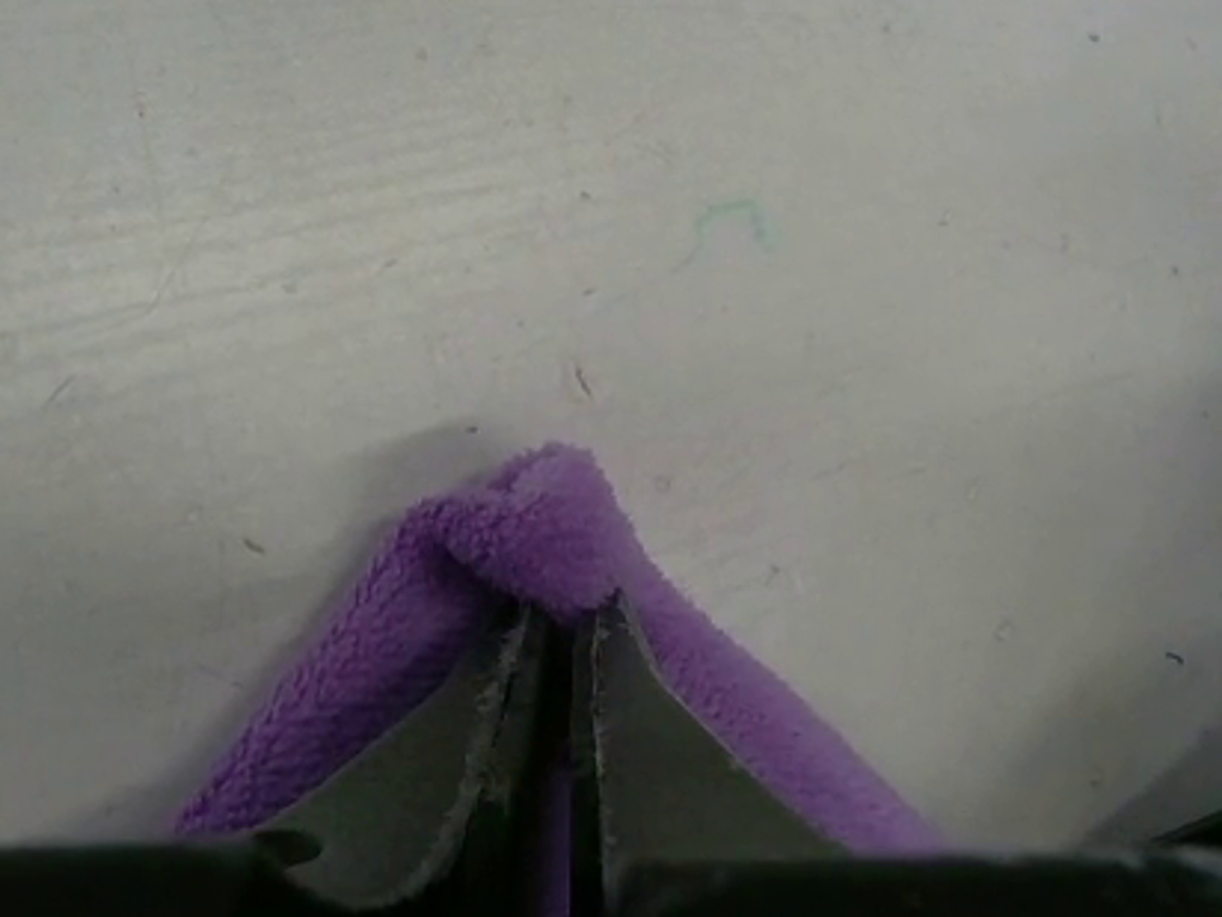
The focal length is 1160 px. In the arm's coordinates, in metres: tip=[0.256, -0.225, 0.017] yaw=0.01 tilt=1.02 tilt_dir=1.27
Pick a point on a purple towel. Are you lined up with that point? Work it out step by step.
Purple towel: at (541, 535)
Going straight down, the gripper lands at: (539, 605)
Error right in the image ≈ -0.007 m
Error up in the image ≈ 0.009 m
Image right, in the arm's axes = (cos(yaw), sin(yaw)) = (cos(0.01), sin(0.01)) = (1.000, 0.010)
Image up, in the arm's axes = (-sin(yaw), cos(yaw)) = (-0.010, 1.000)
Move = error right · image right + error up · image up = -0.007 · (1.000, 0.010) + 0.009 · (-0.010, 1.000) = (-0.007, 0.009) m
Goal = tip + move = (0.256, -0.225) + (-0.007, 0.009) = (0.249, -0.216) m
Distance to move = √((-0.007)² + 0.009²) = 0.011 m
Lined up (within 0.02 m)? 0.011 < 0.02, so yes
